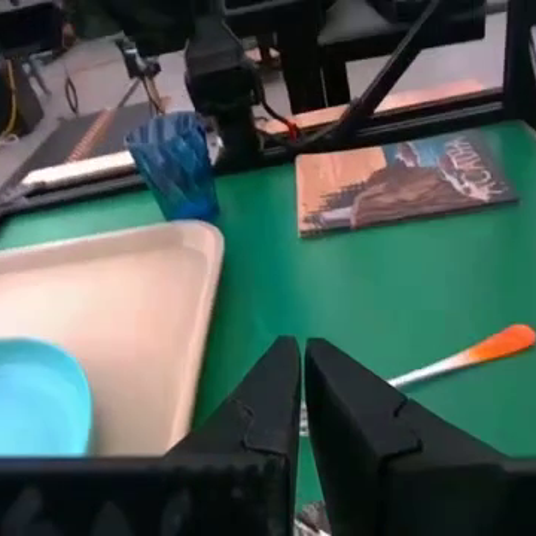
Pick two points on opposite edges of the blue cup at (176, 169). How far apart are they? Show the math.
Actual size ~ 7.8 cm
Opposite edges: (142, 176), (210, 163)
Apparent size = sqrt((210 - 142)**2 + (176 - 163)**2) = 69 px
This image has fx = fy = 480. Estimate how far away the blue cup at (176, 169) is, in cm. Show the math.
Depth = focal length * actual size / apparent size = 480 * 7.8 / 69 = 54.3 cm
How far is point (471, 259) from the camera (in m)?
0.41
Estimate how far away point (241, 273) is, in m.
0.48
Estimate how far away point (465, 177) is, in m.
0.50
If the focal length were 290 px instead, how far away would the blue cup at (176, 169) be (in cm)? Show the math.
Depth = focal length * actual size / apparent size = 290 * 7.8 / 69 = 32.8 cm
